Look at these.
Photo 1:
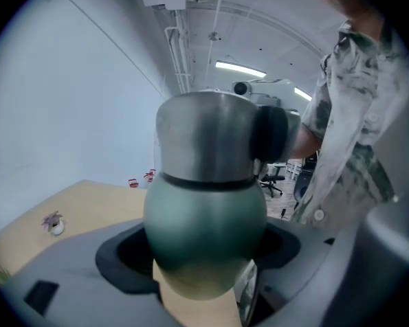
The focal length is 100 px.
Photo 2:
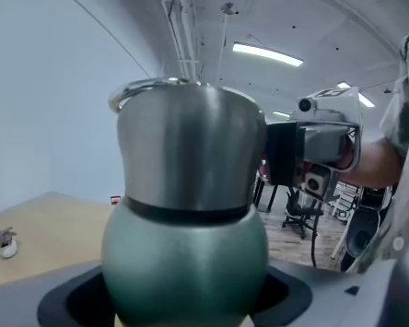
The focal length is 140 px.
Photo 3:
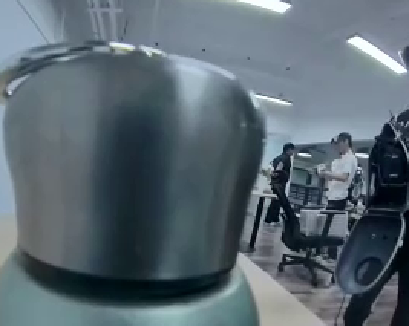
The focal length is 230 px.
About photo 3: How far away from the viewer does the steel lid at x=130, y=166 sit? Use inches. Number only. 3.0
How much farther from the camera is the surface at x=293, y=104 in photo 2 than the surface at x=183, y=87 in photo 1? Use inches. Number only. 103.5
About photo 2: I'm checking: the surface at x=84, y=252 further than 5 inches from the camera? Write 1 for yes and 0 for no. 1
